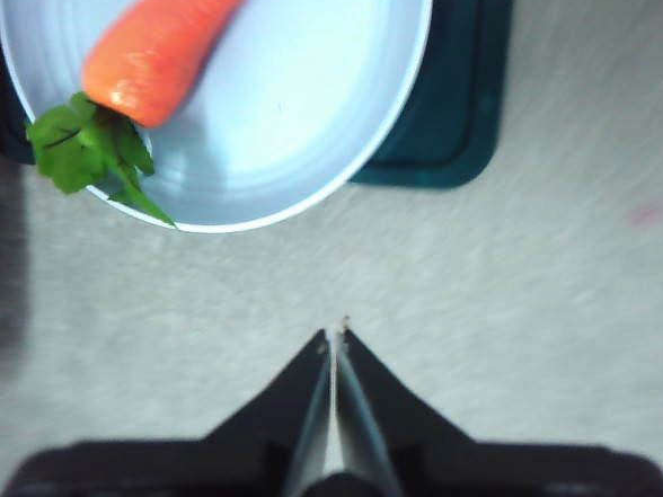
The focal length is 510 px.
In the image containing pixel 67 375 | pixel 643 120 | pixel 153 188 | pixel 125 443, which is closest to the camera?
pixel 125 443

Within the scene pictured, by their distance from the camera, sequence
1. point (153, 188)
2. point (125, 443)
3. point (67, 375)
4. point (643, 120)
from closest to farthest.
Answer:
point (125, 443) → point (643, 120) → point (153, 188) → point (67, 375)

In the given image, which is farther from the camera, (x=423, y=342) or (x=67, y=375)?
(x=67, y=375)

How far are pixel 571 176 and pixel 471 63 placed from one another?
0.066 meters

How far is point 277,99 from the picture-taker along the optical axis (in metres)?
0.236

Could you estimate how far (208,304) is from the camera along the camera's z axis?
0.274m

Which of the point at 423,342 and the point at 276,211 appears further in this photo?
the point at 423,342

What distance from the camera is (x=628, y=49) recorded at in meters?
0.208

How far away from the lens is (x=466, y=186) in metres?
0.234

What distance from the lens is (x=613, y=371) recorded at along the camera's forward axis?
0.237 meters

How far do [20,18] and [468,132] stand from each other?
0.687ft

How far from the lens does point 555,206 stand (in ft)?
0.747

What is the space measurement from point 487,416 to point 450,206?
0.351ft

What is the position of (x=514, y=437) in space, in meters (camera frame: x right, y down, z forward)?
(0.091, 0.094, 0.254)

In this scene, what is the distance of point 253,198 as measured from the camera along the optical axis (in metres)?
0.235

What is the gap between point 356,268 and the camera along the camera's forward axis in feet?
0.830

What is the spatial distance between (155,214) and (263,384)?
111mm

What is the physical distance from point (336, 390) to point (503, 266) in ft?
0.473

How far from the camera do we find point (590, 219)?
226 mm

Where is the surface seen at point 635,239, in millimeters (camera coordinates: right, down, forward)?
(133, -4, 224)

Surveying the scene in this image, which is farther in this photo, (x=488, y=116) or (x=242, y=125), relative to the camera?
(x=242, y=125)

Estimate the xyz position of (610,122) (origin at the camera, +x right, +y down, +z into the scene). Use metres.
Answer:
(0.118, -0.054, 0.216)

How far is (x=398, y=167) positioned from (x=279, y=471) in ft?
0.602
